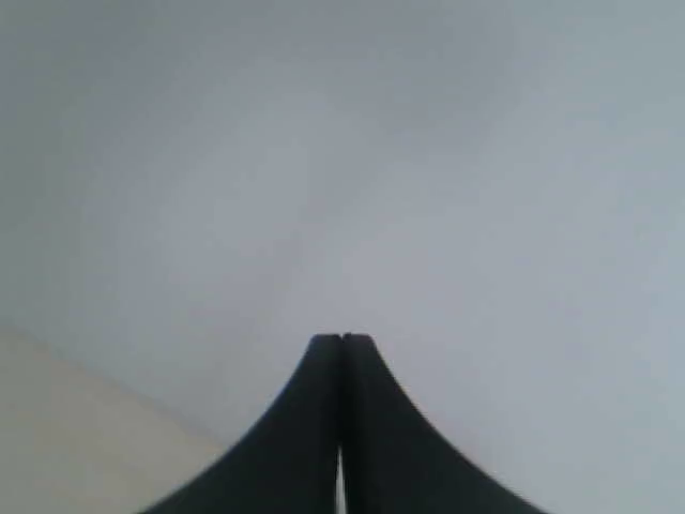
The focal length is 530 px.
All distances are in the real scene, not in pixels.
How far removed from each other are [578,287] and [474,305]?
0.12m

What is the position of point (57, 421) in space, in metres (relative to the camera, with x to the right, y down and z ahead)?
(-0.290, 0.192, 0.545)

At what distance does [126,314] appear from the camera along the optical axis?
63.1 cm

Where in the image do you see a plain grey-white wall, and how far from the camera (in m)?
(353, 161), 0.592 m

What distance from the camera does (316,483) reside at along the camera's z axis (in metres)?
0.06

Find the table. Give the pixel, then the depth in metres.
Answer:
[74, 428], 0.550 metres

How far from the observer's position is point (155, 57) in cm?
57.8

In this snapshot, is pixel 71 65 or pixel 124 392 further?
pixel 124 392

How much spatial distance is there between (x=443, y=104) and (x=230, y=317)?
1.133ft

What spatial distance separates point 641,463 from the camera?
0.61m

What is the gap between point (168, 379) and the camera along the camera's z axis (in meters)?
0.64

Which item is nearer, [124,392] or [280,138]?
[280,138]

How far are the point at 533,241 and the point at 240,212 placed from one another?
33.2cm

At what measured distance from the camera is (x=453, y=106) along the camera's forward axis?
1.890 feet

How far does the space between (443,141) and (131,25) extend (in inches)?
14.18

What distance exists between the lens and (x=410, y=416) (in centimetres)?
8.3

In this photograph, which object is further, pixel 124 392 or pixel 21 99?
pixel 124 392

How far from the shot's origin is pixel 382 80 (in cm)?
57.7

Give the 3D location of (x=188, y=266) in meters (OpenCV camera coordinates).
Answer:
(-0.177, 0.038, 0.618)
